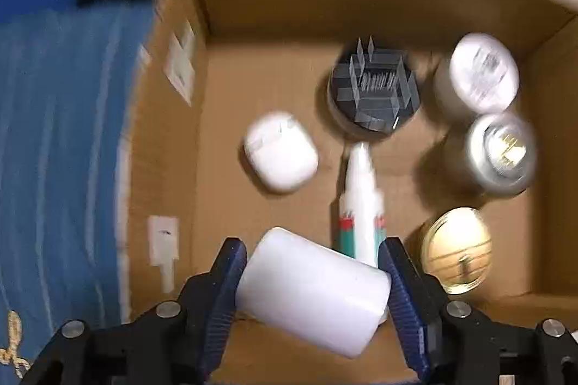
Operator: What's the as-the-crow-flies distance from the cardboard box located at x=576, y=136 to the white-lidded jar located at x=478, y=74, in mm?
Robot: 104
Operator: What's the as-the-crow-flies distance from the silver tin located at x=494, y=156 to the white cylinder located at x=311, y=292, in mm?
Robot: 185
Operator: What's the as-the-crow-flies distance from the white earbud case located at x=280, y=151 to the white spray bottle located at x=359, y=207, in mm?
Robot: 71
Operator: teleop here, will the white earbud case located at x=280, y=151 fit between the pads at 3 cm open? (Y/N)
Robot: N.
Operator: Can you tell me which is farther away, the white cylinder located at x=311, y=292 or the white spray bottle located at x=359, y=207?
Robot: white spray bottle
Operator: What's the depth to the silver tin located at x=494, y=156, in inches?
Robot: 8.5
